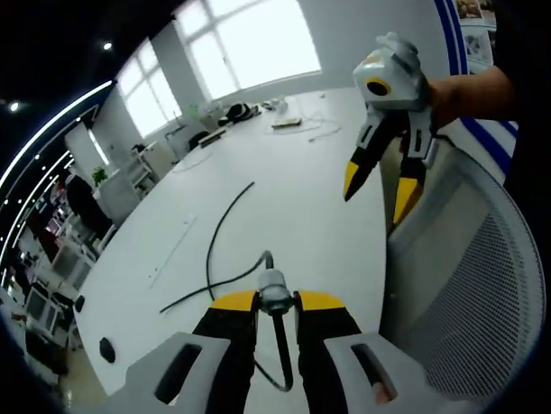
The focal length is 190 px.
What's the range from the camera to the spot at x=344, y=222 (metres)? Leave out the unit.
0.415
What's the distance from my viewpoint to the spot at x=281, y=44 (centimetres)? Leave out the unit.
154.2
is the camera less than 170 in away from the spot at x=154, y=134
Yep
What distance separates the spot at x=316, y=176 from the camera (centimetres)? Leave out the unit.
57.2
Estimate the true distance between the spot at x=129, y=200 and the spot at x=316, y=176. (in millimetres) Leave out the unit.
1320
